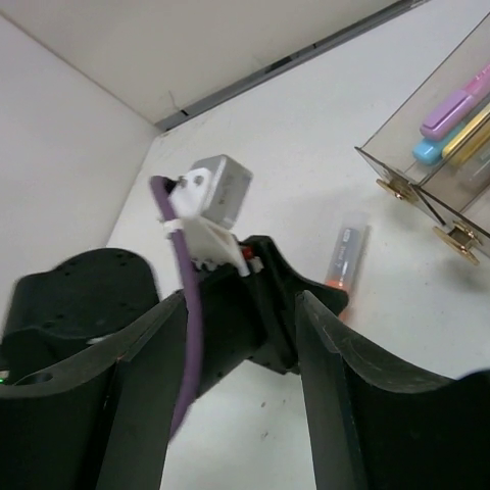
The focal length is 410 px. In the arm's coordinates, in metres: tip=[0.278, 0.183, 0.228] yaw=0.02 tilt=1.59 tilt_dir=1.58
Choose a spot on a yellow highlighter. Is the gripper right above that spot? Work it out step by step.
Yellow highlighter: pixel (474, 135)
Where the gripper would land: (451, 424)
Gap right in the picture ~ 0.096 m
Gap up in the picture ~ 0.180 m
Picture right, in the arm's axes = (cos(yaw), sin(yaw)) = (cos(0.02), sin(0.02)) = (1.000, 0.020)
Picture up, in the arm's axes = (-sin(yaw), cos(yaw)) = (-0.020, 1.000)
Move = gap right * picture right + gap up * picture up = 0.096 * (1.000, 0.020) + 0.180 * (-0.020, 1.000) = (0.092, 0.182) m
Goal = tip + move = (0.278, 0.183) + (0.092, 0.182) = (0.370, 0.365) m
Length of the move = sqrt(0.092**2 + 0.182**2) = 0.204 m
Lined up (within 0.02 m)? 0.204 >= 0.02, so no
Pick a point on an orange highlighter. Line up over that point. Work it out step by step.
Orange highlighter: pixel (351, 239)
Where the gripper would land: (451, 424)
Gap right in the picture ~ -0.030 m
Gap up in the picture ~ 0.165 m
Picture right, in the arm's axes = (cos(yaw), sin(yaw)) = (cos(0.02), sin(0.02)) = (1.000, 0.020)
Picture up, in the arm's axes = (-sin(yaw), cos(yaw)) = (-0.020, 1.000)
Move = gap right * picture right + gap up * picture up = -0.030 * (1.000, 0.020) + 0.165 * (-0.020, 1.000) = (-0.033, 0.164) m
Goal = tip + move = (0.278, 0.183) + (-0.033, 0.164) = (0.245, 0.347) m
Length of the move = sqrt((-0.033)**2 + 0.164**2) = 0.167 m
Lined up already (within 0.02 m)? 0.167 >= 0.02, so no
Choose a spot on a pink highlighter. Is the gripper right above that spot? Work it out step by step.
Pink highlighter: pixel (460, 102)
Where the gripper would land: (451, 424)
Gap right in the picture ~ 0.099 m
Gap up in the picture ~ 0.222 m
Picture right, in the arm's axes = (cos(yaw), sin(yaw)) = (cos(0.02), sin(0.02)) = (1.000, 0.020)
Picture up, in the arm's axes = (-sin(yaw), cos(yaw)) = (-0.020, 1.000)
Move = gap right * picture right + gap up * picture up = 0.099 * (1.000, 0.020) + 0.222 * (-0.020, 1.000) = (0.095, 0.224) m
Goal = tip + move = (0.278, 0.183) + (0.095, 0.224) = (0.373, 0.407) m
Length of the move = sqrt(0.095**2 + 0.224**2) = 0.243 m
Lined up (within 0.02 m)? 0.243 >= 0.02, so no
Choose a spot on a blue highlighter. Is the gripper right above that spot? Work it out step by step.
Blue highlighter: pixel (427, 152)
Where the gripper would land: (451, 424)
Gap right in the picture ~ 0.059 m, ignoring height (the point only appears left of the landing spot because of the viewpoint)
Gap up in the picture ~ 0.205 m
Picture right, in the arm's axes = (cos(yaw), sin(yaw)) = (cos(0.02), sin(0.02)) = (1.000, 0.020)
Picture up, in the arm's axes = (-sin(yaw), cos(yaw)) = (-0.020, 1.000)
Move = gap right * picture right + gap up * picture up = 0.059 * (1.000, 0.020) + 0.205 * (-0.020, 1.000) = (0.055, 0.206) m
Goal = tip + move = (0.278, 0.183) + (0.055, 0.206) = (0.333, 0.389) m
Length of the move = sqrt(0.055**2 + 0.206**2) = 0.213 m
Lined up (within 0.02 m)? 0.213 >= 0.02, so no
